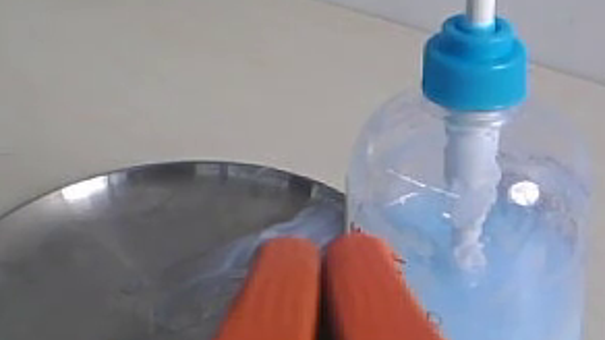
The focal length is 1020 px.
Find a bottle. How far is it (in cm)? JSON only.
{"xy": [465, 175], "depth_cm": 34.9}
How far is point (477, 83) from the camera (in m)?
0.340
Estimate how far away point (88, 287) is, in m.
0.568
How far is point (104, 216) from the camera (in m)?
0.627
